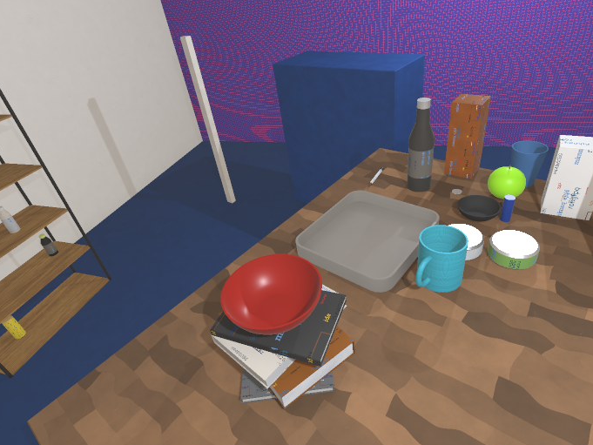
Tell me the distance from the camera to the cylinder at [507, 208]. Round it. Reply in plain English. The cylinder at [507, 208] has a depth from the camera of 31 inches.
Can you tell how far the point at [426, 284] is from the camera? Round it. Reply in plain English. The point at [426, 284] is at a depth of 26 inches.
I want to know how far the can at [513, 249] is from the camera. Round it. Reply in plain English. The camera sees the can at [513, 249] at a depth of 27 inches.
